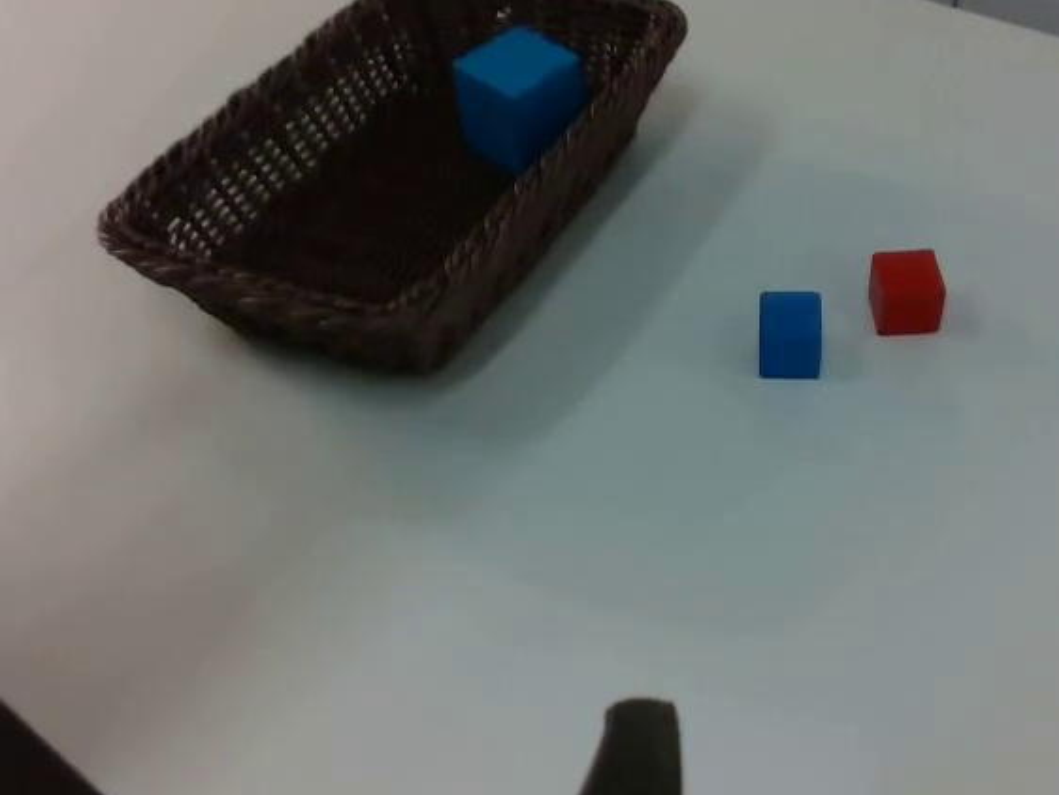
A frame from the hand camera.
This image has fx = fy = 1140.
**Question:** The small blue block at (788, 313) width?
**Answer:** The real-world width of the small blue block at (788, 313) is close to 2.7 centimeters.

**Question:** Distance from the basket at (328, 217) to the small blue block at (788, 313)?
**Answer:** The distance separating the small blue block at (788, 313) and the basket at (328, 217) is roughly 26.0 centimeters.

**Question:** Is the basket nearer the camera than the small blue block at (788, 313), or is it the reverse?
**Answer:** Between the basket and the small blue block at (788, 313), the one more in the foreground is the small blue block.

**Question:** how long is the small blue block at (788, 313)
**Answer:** The estimated length of the small blue block at (788, 313) is 3.9 centimeters.

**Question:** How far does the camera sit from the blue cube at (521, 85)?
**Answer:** The z-distance from the camera to the blue cube at (521, 85) is 59.3 centimeters.

